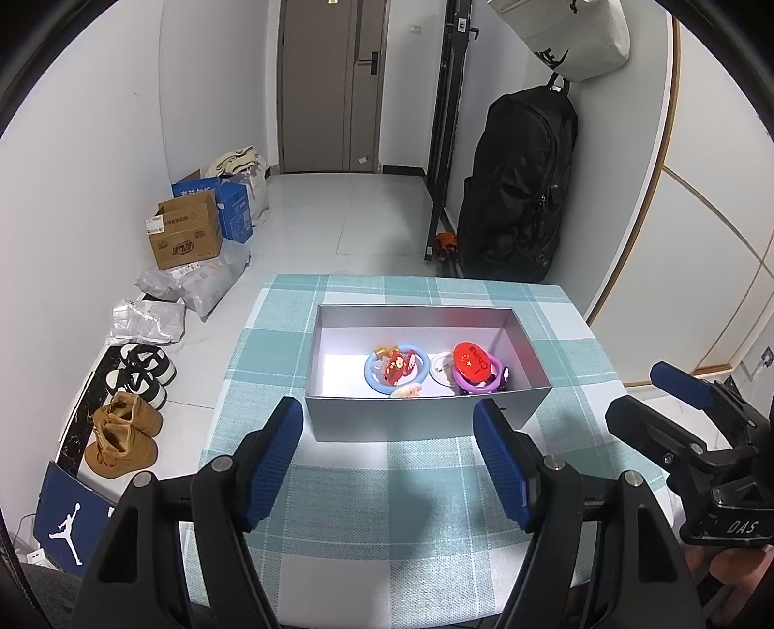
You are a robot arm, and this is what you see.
**Would a person carrying the red badge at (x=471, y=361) over to the grey box at (x=345, y=409) have to move it toward the right or the left side of the photo?**
left

**Quick one: the red badge narrower than 2.1 cm? Return a boolean.**
false

**The plastic bag at (x=138, y=321) is fixed in place; which horizontal direction should the red badge be shifted to reach it?**
left

**If the grey box at (x=345, y=409) is the reference, is the plastic bag at (x=138, y=321) closer to the camera or farther away?**
farther

**The plastic bag at (x=138, y=321) is the target. Does the red badge need to go farther from the camera or closer to it to reach it? Answer with one word.**
farther

